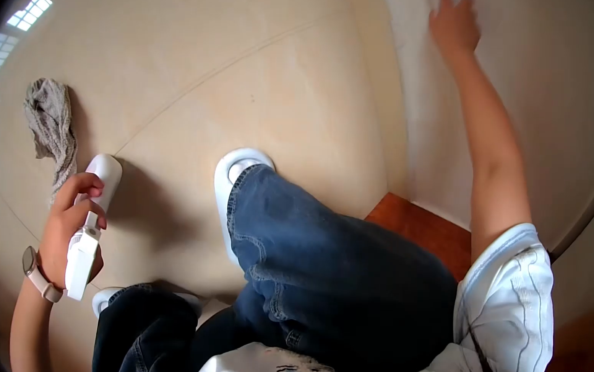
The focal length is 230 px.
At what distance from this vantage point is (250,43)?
0.337 metres

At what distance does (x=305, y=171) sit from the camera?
547 millimetres

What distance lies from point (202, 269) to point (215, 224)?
0.357 feet

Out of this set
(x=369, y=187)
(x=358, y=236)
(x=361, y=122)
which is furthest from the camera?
(x=369, y=187)

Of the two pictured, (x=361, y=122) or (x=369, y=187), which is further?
(x=369, y=187)

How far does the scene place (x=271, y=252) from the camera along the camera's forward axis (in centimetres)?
29.6

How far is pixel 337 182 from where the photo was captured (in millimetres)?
638

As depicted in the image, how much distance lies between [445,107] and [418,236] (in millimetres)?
428

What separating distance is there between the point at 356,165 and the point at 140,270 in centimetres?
60.1

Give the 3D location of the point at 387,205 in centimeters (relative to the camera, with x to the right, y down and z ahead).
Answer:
(32.6, 6.9, 80.4)

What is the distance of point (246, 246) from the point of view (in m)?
0.375

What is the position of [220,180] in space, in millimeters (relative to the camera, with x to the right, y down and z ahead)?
(-134, -10, 394)

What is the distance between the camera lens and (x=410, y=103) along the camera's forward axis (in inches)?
19.63

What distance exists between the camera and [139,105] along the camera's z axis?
10.77 inches

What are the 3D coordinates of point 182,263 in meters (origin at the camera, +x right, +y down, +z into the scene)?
(-0.237, 0.155, 0.418)

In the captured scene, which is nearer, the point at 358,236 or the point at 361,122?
the point at 358,236

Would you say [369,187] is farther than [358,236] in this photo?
Yes

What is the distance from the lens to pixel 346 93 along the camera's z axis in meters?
0.506

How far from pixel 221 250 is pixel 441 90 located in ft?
1.952

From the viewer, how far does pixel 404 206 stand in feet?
2.550

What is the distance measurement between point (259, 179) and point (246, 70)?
192mm

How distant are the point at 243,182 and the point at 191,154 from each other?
3.99 inches

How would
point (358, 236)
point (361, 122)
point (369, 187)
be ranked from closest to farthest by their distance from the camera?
1. point (358, 236)
2. point (361, 122)
3. point (369, 187)
